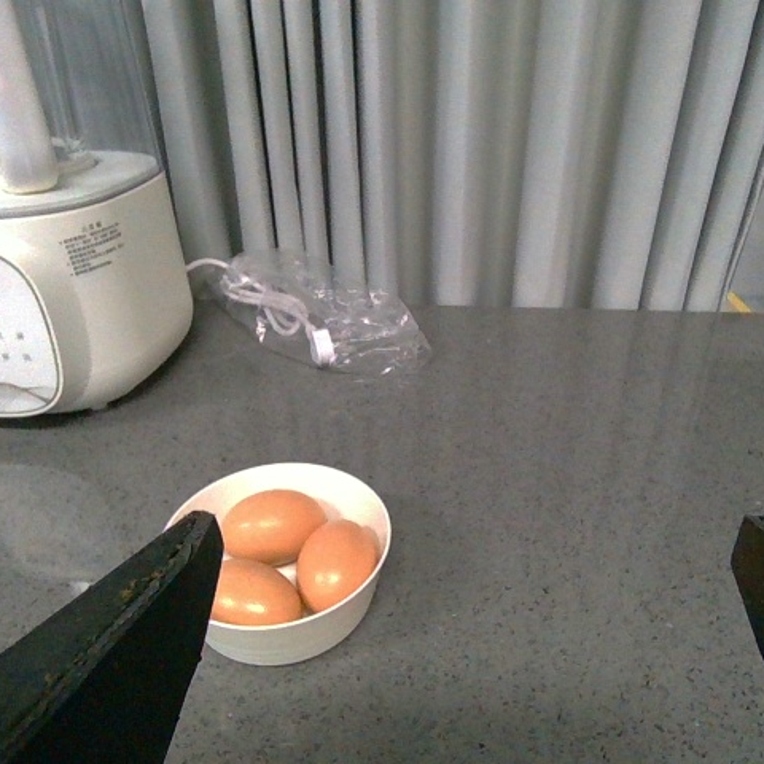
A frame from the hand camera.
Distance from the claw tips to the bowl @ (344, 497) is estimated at 28.5 centimeters.
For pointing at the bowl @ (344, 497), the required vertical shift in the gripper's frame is down.
